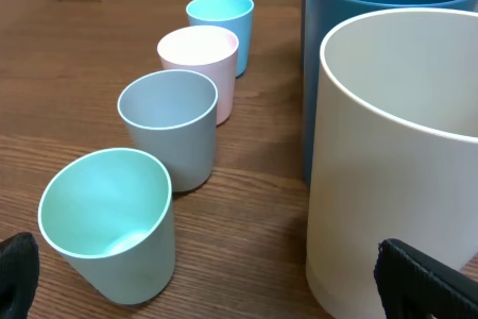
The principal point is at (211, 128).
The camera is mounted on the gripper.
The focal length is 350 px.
Question: Report the 3D vector pointing from the gripper's fingertips to the mint cup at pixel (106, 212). Axes: x right, y down, z forward. Units: inches.
Answer: (-2.8, 1.0, 5.8)

